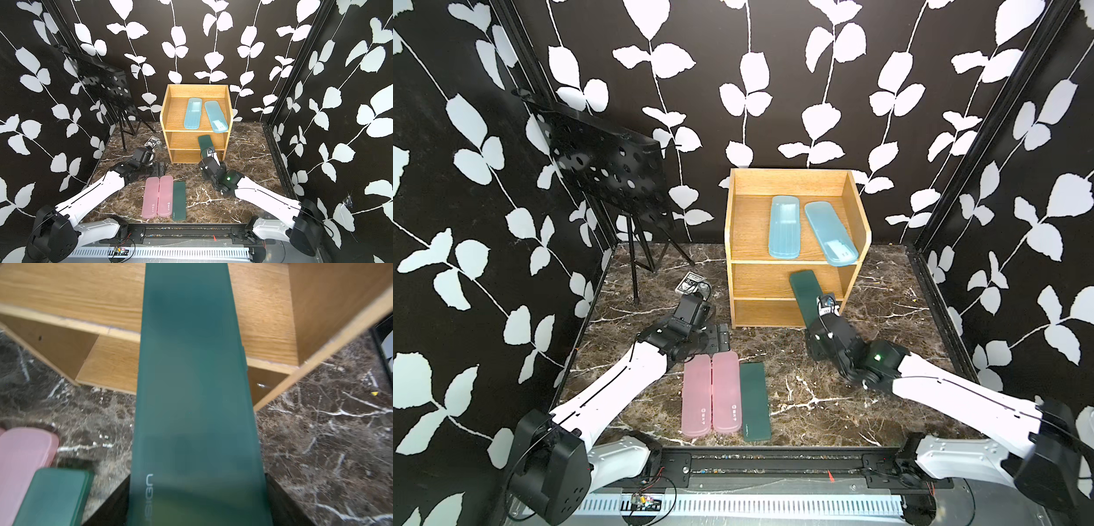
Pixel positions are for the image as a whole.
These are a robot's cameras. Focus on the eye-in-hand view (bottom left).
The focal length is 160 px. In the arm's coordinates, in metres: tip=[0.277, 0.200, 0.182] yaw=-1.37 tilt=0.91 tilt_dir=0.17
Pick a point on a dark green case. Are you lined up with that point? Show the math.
Dark green case: at (194, 367)
Spot straight below the gripper: (193, 473)
Error right in the picture: about -0.004 m
Error up in the picture: about 0.059 m
Picture right, in the arm's axes = (cos(yaw), sin(yaw)) = (cos(-1.37), sin(-1.37)) = (0.199, -0.980)
Picture up, in the arm's axes = (-sin(yaw), cos(yaw)) = (0.980, 0.199)
Move = error right * picture right + error up * picture up = -0.004 * (0.199, -0.980) + 0.059 * (0.980, 0.199) = (0.057, 0.016) m
Goal = tip + move = (0.277, 0.200) + (0.057, 0.016) = (0.334, 0.216) m
Length of the move = sqrt(0.057^2 + 0.016^2) = 0.059 m
Lined up (within 0.02 m)? 0.059 >= 0.02, so no
